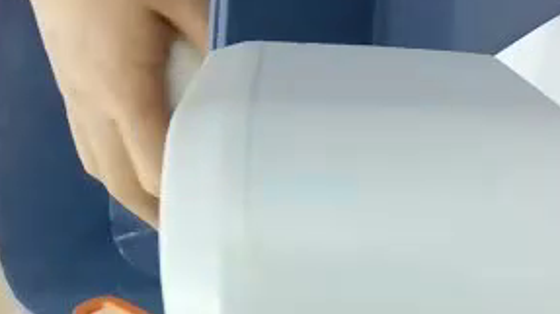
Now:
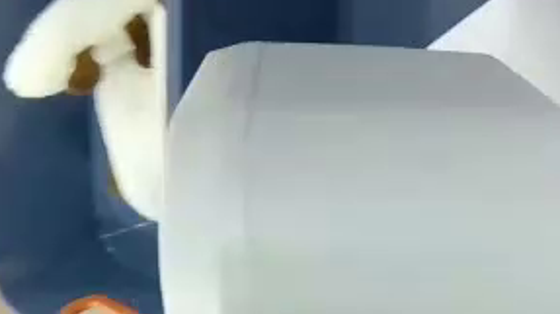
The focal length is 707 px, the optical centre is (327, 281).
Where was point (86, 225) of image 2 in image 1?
[100, 226]
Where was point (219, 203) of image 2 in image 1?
moved
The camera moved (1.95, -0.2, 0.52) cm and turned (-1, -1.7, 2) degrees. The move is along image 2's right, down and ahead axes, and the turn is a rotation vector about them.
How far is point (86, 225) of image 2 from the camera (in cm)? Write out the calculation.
Same point in image 1: (100, 226)
Lens distortion: too large to triangulate
Depth ≈ 45.5 cm
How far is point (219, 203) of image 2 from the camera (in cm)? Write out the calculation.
Same point in image 1: it moved, so can't triangulate
Depth ≈ 6.6 cm
